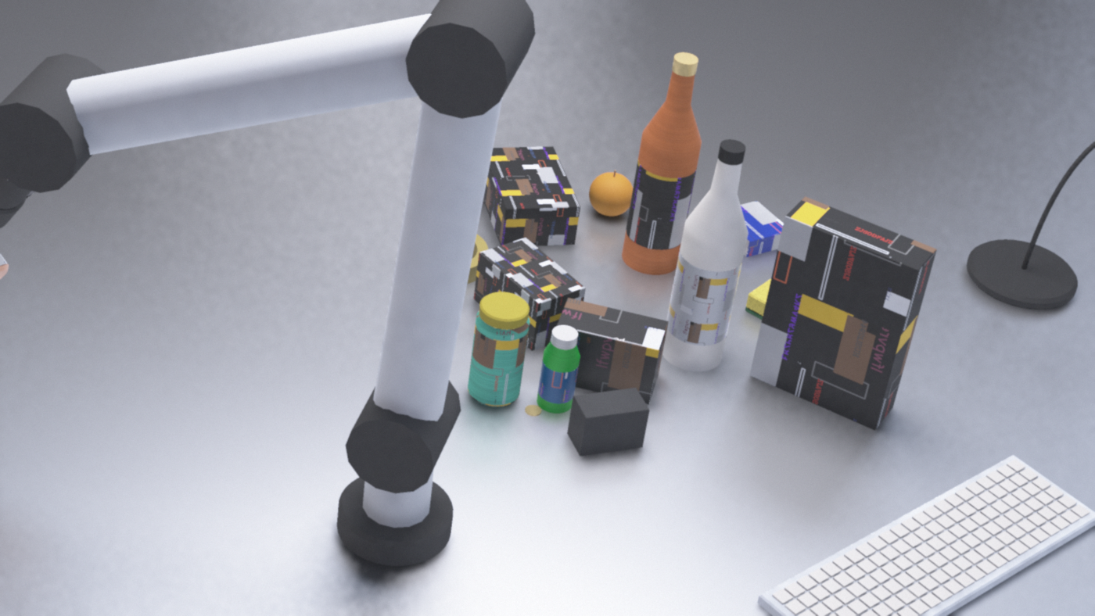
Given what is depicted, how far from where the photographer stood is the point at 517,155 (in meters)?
2.740

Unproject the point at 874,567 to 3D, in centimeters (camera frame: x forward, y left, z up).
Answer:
(221.3, -35.7, -28.2)

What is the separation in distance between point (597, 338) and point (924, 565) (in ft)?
1.515

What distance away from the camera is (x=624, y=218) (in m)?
2.757

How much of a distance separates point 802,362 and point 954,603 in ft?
1.265

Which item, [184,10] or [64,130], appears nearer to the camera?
[64,130]

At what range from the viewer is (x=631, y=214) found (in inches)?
103.52

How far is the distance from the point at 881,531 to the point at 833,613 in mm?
160

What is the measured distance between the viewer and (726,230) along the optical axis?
7.815ft

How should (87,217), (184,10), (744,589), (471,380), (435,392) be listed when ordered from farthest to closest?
(184,10)
(87,217)
(471,380)
(744,589)
(435,392)

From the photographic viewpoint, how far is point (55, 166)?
187.5 centimetres

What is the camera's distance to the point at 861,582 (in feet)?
7.184

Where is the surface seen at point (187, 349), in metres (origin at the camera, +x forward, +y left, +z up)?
(2.409, 0.427, -0.049)

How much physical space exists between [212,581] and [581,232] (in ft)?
2.709

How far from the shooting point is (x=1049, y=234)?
285.4cm

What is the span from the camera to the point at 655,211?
259.8 centimetres

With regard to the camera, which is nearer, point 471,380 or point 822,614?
point 822,614
